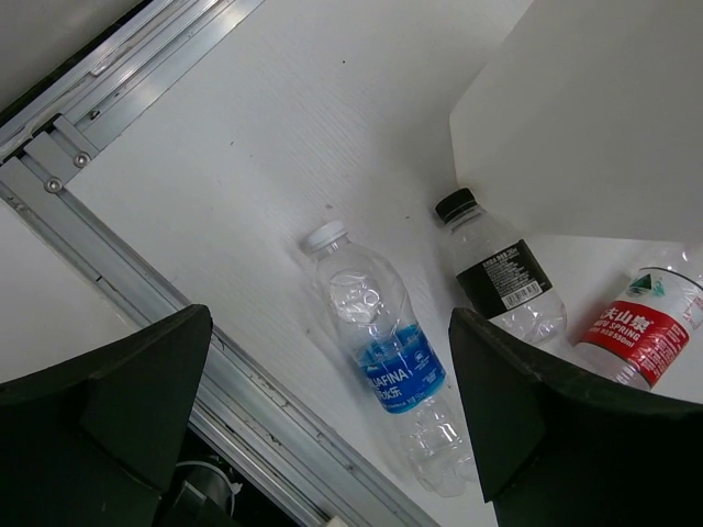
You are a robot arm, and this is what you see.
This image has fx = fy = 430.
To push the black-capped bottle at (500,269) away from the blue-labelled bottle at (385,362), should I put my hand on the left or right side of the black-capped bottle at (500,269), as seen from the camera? left
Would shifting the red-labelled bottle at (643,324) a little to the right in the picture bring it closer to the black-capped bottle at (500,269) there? no
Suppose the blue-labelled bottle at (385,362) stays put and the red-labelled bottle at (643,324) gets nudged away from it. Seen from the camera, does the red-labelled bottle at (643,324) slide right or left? right
